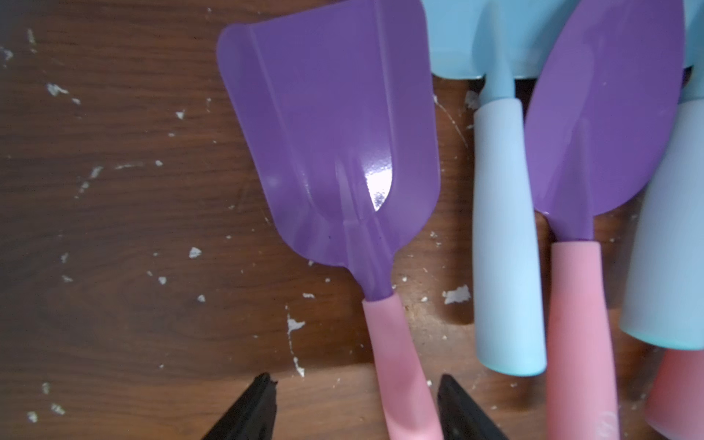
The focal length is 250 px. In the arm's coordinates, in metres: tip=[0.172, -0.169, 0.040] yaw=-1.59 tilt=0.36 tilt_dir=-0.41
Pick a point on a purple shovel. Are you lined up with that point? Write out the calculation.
Purple shovel: at (326, 72)
Spot straight below the gripper: (344, 331)
Error right in the picture ~ -0.006 m
Error up in the picture ~ 0.109 m
Picture right, in the arm's axes = (cos(yaw), sin(yaw)) = (cos(-1.59), sin(-1.59)) = (-0.019, -1.000)
Picture up, in the arm's axes = (-sin(yaw), cos(yaw)) = (1.000, -0.019)
Move = error right * picture right + error up * picture up = -0.006 * (-0.019, -1.000) + 0.109 * (1.000, -0.019) = (0.109, 0.004) m
Goal = tip + move = (0.172, -0.169) + (0.109, 0.004) = (0.281, -0.165) m
Distance to move = sqrt(0.109**2 + 0.004**2) = 0.109 m
Lined up (within 0.02 m)? 0.109 >= 0.02, so no
